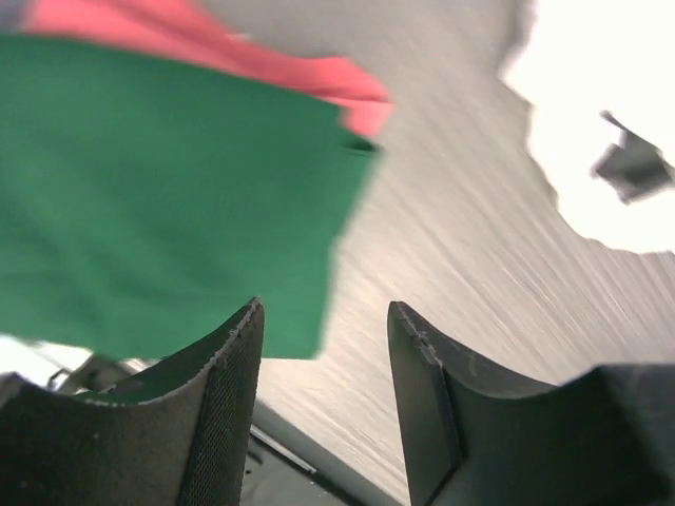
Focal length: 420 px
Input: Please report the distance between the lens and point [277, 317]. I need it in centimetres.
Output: About 34.0cm.
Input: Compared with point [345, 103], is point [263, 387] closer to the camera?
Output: No.
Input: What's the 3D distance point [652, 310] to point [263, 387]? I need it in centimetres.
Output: About 42.4cm.
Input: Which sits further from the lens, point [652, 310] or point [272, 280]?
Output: Point [652, 310].
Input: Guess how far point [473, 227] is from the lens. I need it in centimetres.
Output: About 37.7cm.
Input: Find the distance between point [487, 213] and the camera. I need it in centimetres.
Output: About 37.5cm.
